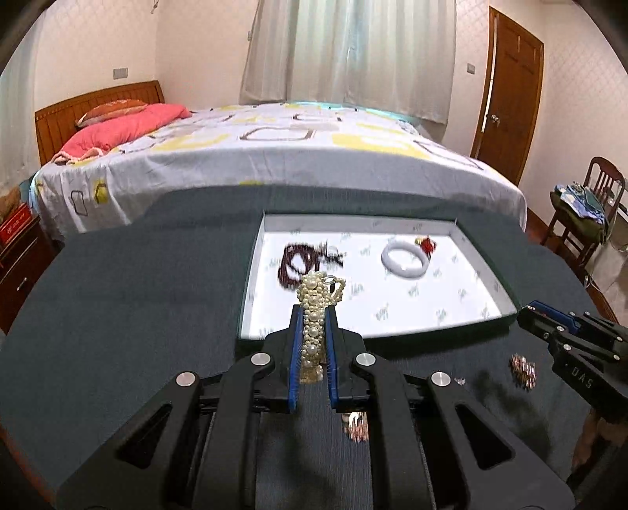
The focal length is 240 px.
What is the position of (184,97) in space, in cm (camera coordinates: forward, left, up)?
(155.5, 113.3, 135.4)

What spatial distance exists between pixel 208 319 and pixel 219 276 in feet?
0.22

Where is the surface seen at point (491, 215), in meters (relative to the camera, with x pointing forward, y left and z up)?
(0.528, -0.485, 0.104)

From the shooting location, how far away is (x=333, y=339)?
0.09 m

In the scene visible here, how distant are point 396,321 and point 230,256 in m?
0.23

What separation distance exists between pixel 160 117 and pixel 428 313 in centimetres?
153.6

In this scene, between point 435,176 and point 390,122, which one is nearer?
point 435,176

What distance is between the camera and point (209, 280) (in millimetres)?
279

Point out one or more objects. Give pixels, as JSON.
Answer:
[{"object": "pearl bracelet", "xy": [314, 314]}]

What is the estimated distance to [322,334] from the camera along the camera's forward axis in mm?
115

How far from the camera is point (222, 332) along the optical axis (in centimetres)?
22.4

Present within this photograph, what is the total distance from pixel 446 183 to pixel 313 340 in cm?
59.2

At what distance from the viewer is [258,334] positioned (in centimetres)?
22.5

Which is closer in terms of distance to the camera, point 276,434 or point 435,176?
point 276,434

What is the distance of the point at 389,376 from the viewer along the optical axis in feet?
0.21

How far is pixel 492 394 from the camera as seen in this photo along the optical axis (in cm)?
16.9

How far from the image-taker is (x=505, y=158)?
174.3cm

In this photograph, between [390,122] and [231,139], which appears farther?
[390,122]
